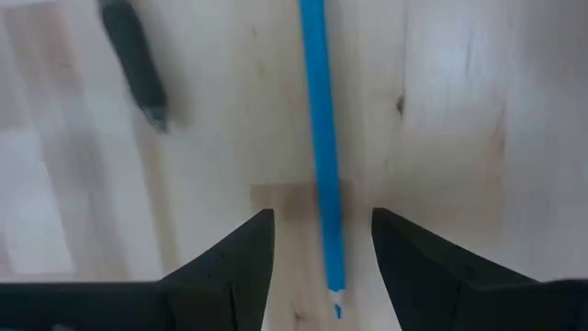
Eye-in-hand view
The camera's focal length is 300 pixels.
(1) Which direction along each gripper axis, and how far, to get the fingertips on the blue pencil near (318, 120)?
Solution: 2 mm left, 35 mm up, 7 mm forward
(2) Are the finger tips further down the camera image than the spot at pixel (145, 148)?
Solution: Yes
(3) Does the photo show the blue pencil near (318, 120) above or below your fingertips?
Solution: Above
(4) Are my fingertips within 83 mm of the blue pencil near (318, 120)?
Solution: Yes
